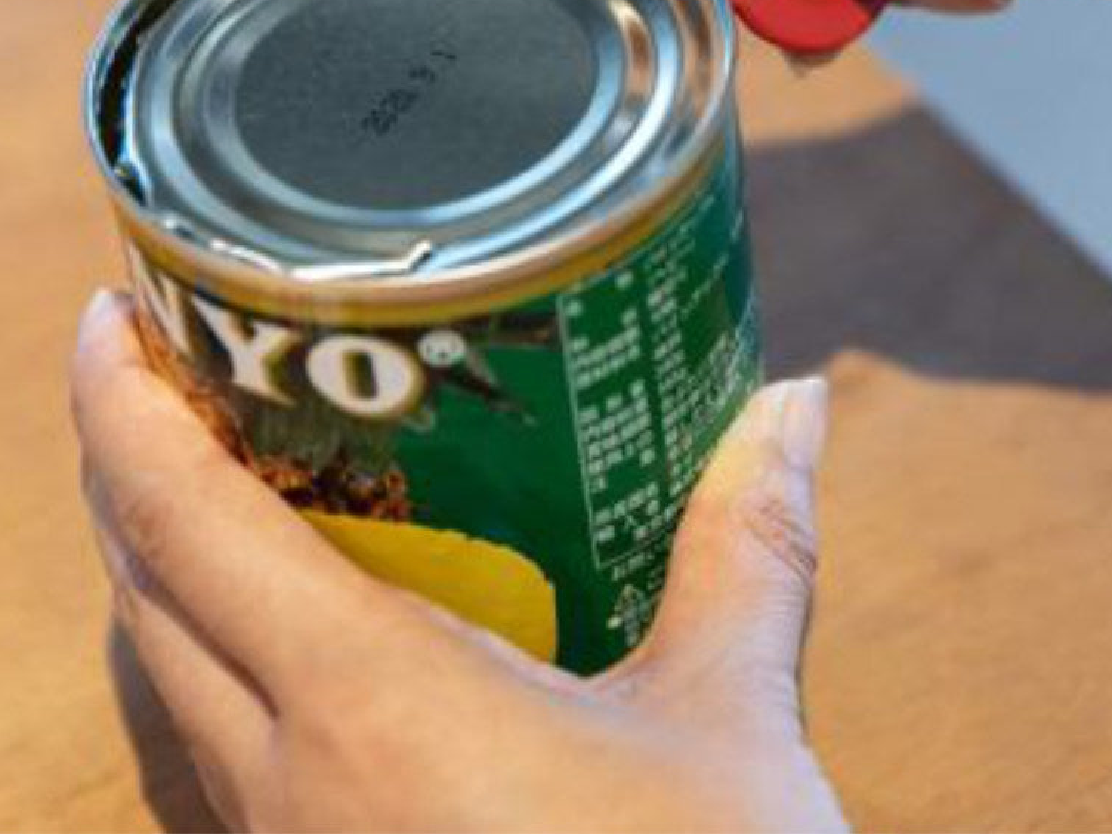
Straight-line distance, the tin can seen at (447, 231) to the can lid seen at (407, 73)? Answer in inches. Use a full sentence.

The Euclidean distance from the tin can seen at (447, 231) to the can lid seen at (407, 73) measures 1.3 inches.

